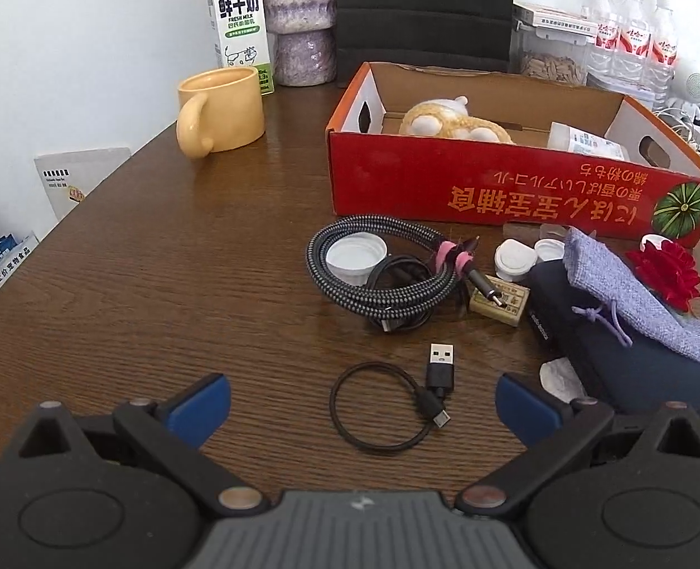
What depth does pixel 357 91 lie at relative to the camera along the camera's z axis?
1.181 feet

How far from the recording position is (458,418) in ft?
0.623

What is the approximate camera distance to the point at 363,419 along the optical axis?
0.193 metres

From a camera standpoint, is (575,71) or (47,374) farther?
(575,71)

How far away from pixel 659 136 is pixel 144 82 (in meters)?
0.921

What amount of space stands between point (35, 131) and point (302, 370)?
119.9 cm

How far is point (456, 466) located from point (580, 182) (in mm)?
214

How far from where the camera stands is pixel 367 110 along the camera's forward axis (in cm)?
38.9

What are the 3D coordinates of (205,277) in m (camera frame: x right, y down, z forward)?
(-0.099, -0.004, 0.275)

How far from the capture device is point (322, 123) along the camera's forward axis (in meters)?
0.474

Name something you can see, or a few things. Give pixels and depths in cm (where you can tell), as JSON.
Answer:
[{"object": "red fabric rose", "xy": [667, 272], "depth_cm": 20.3}, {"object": "white cap", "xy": [356, 258], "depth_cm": 25.3}, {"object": "dark wooden counter", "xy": [143, 292], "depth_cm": 26.6}, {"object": "red cardboard box", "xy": [522, 186], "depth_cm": 27.3}, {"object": "braided cable coil", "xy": [382, 275]}, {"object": "plush toy", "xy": [449, 121], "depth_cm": 33.0}]

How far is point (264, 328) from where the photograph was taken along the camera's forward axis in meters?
0.239

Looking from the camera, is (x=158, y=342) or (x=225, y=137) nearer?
(x=158, y=342)

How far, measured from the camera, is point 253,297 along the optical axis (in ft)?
0.847

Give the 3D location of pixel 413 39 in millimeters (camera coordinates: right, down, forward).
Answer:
(89, -351, 521)

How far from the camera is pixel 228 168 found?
1.301ft

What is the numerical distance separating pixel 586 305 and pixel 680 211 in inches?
6.93

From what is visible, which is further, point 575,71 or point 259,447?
point 575,71
